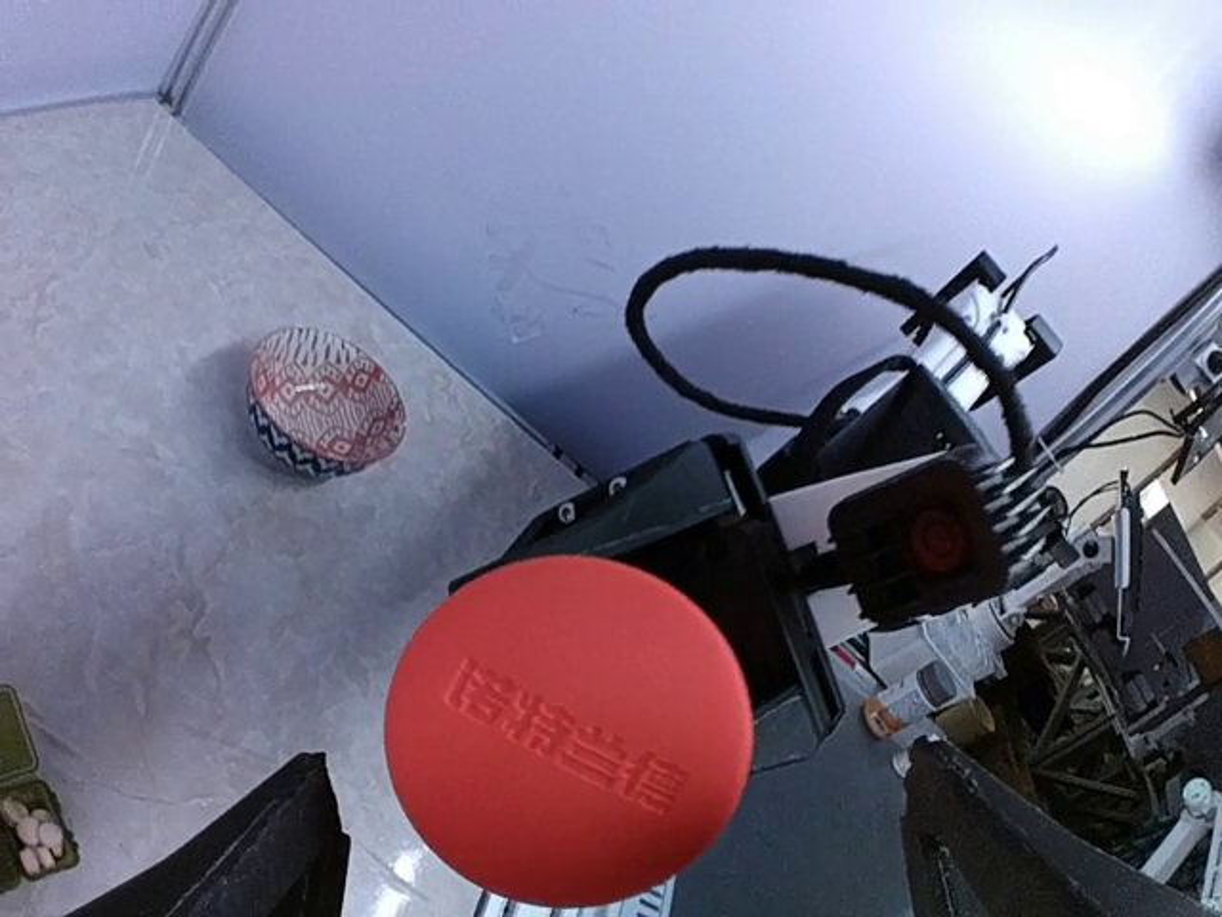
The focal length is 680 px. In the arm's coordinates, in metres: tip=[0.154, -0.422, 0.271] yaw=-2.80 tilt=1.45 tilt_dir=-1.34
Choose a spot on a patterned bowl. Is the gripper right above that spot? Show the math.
Patterned bowl: at (325, 409)
Going straight down, the gripper lands at: (621, 793)
Gap right in the picture ≈ -0.070 m
Gap up in the picture ≈ 0.351 m
Picture right, in the arm's axes = (cos(yaw), sin(yaw)) = (cos(-2.80), sin(-2.80)) = (-0.942, -0.335)
Picture up, in the arm's axes = (-sin(yaw), cos(yaw)) = (0.335, -0.942)
Move = gap right * picture right + gap up * picture up = -0.070 * (-0.942, -0.335) + 0.351 * (0.335, -0.942) = (0.184, -0.307) m
Target = tip + move = (0.154, -0.422) + (0.184, -0.307) = (0.338, -0.729) m
Distance to move = sqrt(0.184^2 + (-0.307)^2) = 0.358 m
Lined up (within 0.02 m)? 0.358 >= 0.02, so no
